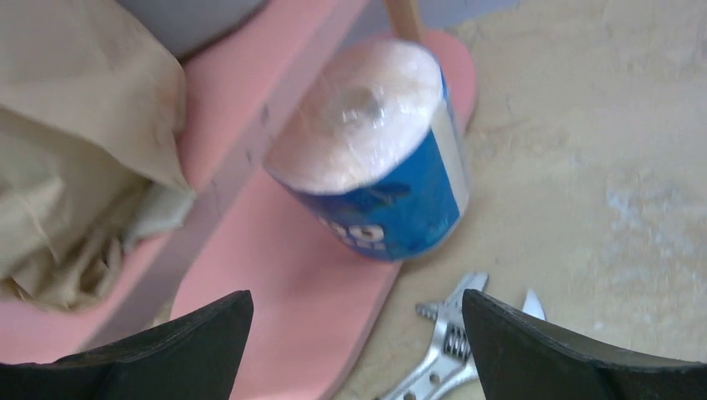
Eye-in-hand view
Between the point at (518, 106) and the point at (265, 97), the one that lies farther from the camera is the point at (518, 106).
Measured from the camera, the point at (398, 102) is 18.7 cm away.
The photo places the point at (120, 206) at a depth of 11.1 cm.
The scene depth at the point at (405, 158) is 17.5 cm.
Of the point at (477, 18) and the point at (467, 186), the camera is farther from the point at (477, 18).
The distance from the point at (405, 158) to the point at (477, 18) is 30.1 cm.
